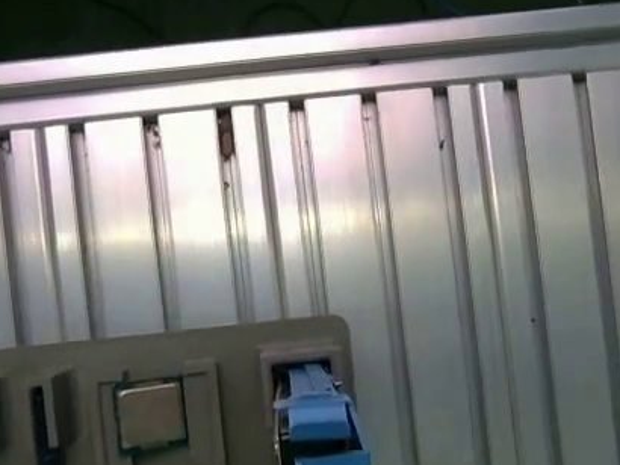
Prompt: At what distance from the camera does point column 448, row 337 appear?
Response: 0.33 metres.

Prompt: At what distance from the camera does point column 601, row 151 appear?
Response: 0.34 metres.

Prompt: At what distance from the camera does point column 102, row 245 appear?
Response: 0.32 metres.

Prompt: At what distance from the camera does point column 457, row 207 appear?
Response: 0.34 metres.

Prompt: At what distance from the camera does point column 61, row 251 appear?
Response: 0.32 metres.

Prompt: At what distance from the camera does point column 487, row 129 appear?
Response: 0.34 metres.

